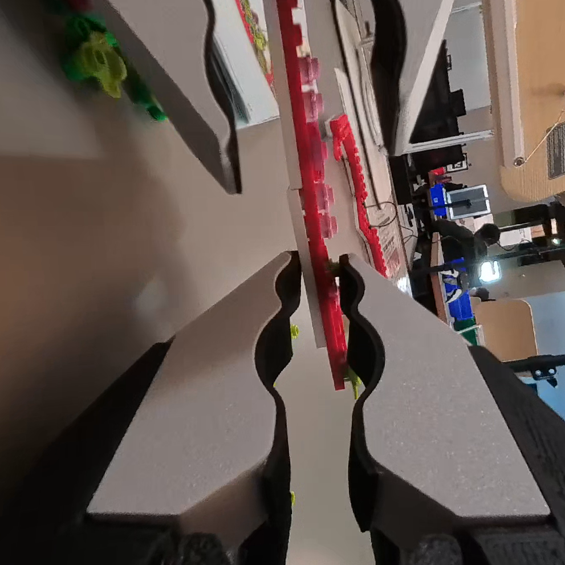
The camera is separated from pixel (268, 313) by 10.5cm.
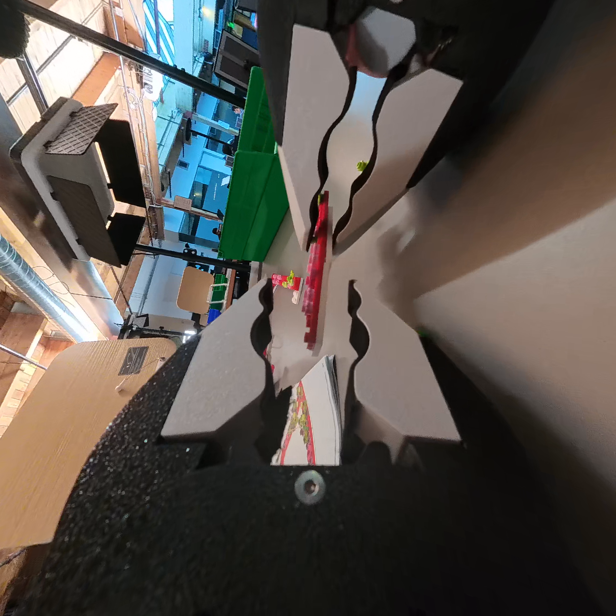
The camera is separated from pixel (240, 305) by 10.9cm.
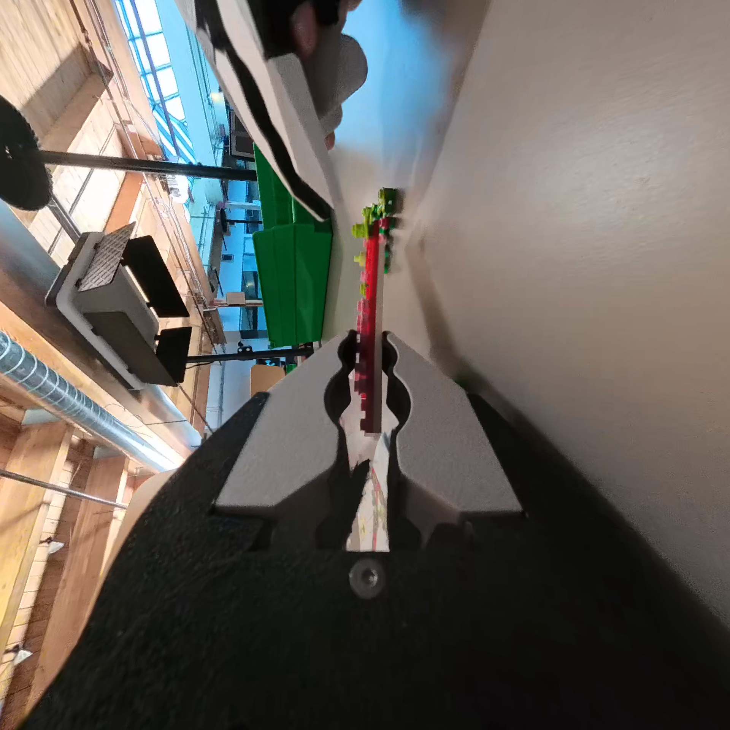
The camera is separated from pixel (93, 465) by 401.2cm.
